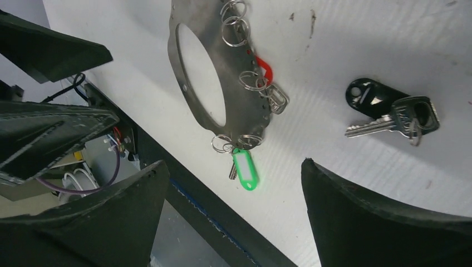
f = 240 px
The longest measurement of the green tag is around 4.6 cm.
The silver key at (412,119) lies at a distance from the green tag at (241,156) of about 15.4 cm.
